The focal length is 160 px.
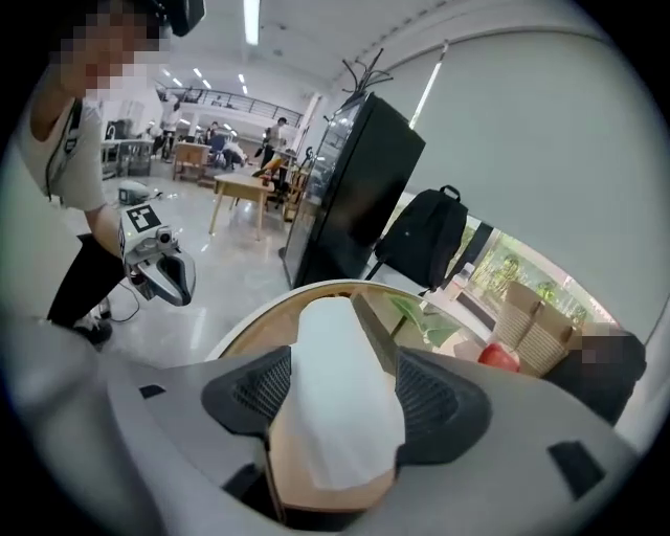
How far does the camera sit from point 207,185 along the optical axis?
7.410 feet

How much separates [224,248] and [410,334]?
1243 millimetres

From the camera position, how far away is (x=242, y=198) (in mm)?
1109

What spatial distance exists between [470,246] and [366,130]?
0.723 metres

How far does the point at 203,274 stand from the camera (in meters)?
0.721

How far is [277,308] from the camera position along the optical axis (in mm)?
203

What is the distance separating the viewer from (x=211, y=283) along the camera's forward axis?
704 mm

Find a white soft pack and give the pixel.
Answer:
(329, 336)

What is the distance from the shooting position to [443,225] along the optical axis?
0.649 m

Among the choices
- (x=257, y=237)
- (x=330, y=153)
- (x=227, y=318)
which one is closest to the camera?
(x=227, y=318)

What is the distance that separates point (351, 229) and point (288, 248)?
0.476 meters

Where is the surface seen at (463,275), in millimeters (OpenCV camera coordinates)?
(530, 27, 573)

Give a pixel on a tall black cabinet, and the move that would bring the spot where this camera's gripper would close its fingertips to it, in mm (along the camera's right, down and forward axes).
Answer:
[340, 188], offset (17, -400, 534)

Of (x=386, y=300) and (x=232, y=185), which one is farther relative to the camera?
(x=232, y=185)

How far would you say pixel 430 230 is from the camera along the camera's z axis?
668mm

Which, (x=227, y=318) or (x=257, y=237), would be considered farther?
(x=257, y=237)

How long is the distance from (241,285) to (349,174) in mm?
783

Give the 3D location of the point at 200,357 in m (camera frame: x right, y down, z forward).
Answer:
(-0.478, 0.306, 0.404)

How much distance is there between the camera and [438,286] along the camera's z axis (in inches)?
24.02
